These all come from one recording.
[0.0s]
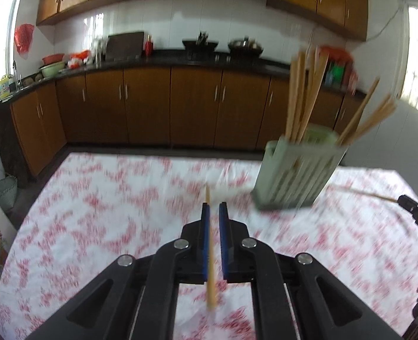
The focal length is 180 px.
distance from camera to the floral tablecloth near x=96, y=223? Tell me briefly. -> Maybe 23.7 centimetres.
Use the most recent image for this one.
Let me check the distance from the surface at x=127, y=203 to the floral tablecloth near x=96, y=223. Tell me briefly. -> Somewhere around 6.4 centimetres.
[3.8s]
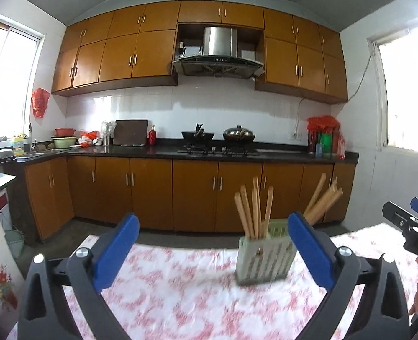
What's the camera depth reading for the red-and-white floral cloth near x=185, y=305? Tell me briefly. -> It's roughly 27.9 centimetres from the lens.
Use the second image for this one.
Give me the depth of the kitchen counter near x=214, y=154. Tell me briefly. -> 145.6 centimetres.
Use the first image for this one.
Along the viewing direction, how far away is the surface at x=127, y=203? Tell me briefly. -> Its depth is about 28.0 centimetres.
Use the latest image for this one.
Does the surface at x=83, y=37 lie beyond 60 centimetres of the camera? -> yes
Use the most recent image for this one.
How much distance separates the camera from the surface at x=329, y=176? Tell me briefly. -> That's 148.7 centimetres.
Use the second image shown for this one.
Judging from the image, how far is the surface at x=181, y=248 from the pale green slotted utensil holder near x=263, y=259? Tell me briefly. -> That's roughly 120.3 centimetres.
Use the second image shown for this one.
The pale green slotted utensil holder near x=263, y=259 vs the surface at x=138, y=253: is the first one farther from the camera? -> no
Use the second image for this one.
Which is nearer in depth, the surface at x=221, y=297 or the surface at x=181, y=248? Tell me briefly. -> That's the surface at x=221, y=297.
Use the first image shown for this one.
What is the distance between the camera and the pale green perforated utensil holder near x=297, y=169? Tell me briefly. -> It's about 23.9 centimetres away.
